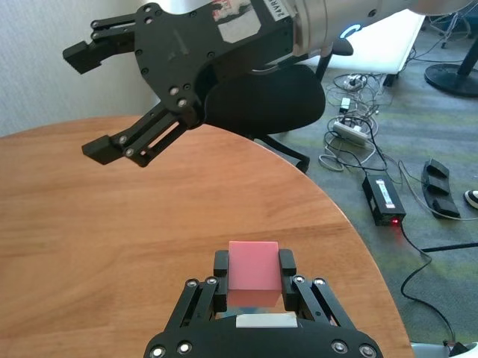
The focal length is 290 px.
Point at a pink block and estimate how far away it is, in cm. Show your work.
Position in the image: (255, 271)
Endpoints: (254, 242), (254, 306)
Apparent size = 306 − 242 = 64 px
True size ≈ 3.8 cm
Depth = focal length × true size / apparent size = 290 × 3.8 / 64 = 17.2 cm
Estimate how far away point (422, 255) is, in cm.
110.2
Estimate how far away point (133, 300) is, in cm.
25.2
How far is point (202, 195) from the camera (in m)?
0.336
